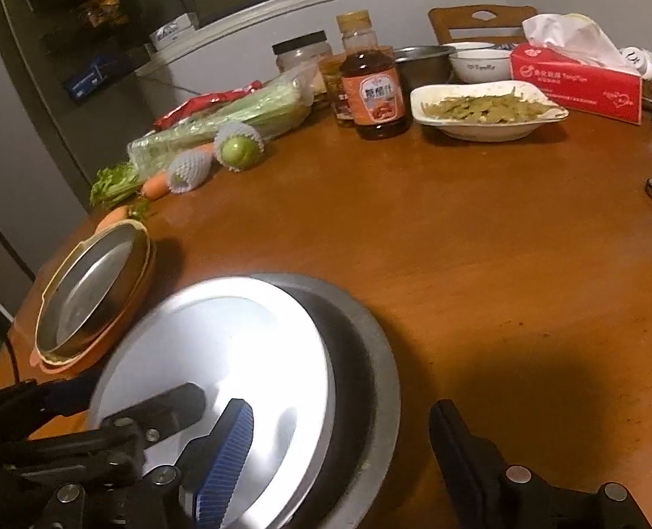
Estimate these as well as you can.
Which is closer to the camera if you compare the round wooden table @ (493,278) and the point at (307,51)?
round wooden table @ (493,278)

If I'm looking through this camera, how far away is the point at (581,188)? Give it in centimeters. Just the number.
22.1

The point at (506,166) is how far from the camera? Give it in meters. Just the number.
0.270

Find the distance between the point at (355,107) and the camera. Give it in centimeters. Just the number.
36.1

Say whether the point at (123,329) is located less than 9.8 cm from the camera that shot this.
no

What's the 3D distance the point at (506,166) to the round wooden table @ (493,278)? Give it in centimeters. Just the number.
14.3

